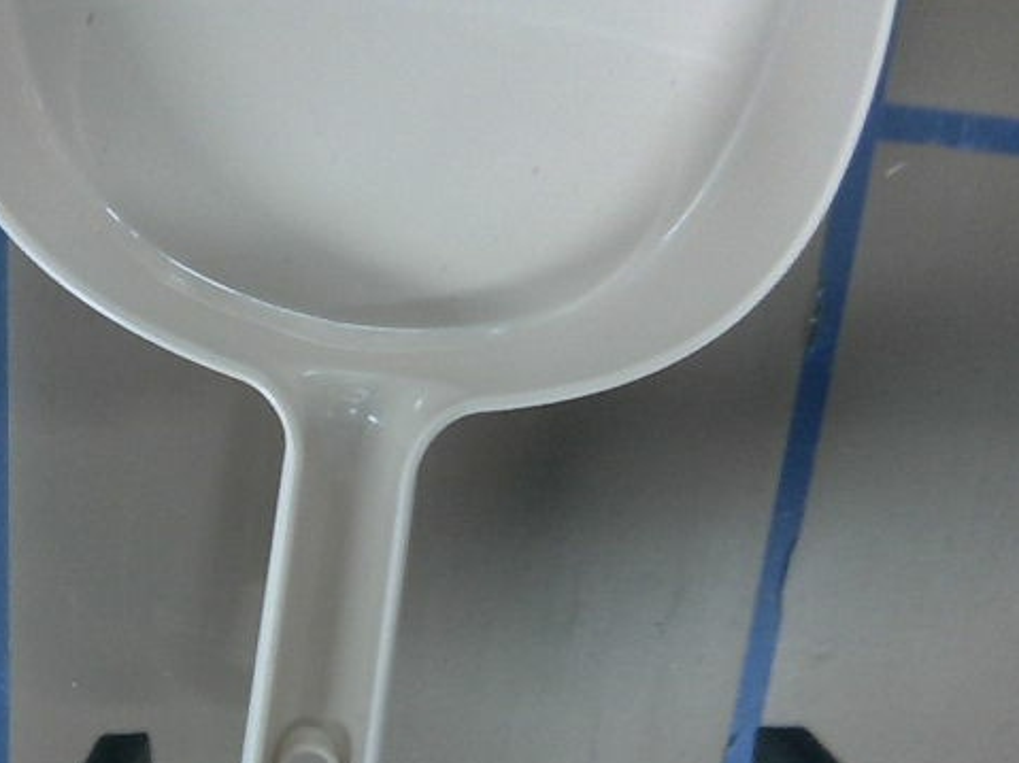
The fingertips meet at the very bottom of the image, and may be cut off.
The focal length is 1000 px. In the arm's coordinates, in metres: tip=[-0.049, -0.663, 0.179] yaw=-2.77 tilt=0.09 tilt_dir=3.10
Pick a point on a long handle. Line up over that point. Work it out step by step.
Long handle: pixel (358, 436)
Going straight down, the gripper lands at: (386, 507)
Offset right in the image ≈ -0.010 m
Offset up in the image ≈ 0.031 m
Image right, in the arm's axes = (cos(yaw), sin(yaw)) = (cos(-2.77), sin(-2.77)) = (-0.932, -0.363)
Image up, in the arm's axes = (-sin(yaw), cos(yaw)) = (0.363, -0.932)
Move = offset right × image right + offset up × image up = -0.010 × (-0.932, -0.363) + 0.031 × (0.363, -0.932) = (0.021, -0.025) m
Target = tip + move = (-0.049, -0.663) + (0.021, -0.025) = (-0.028, -0.688) m
Distance to move = √(0.021² + (-0.025)²) = 0.033 m
Lined up before moving (within 0.02 m)? 0.033 ≥ 0.02, so no
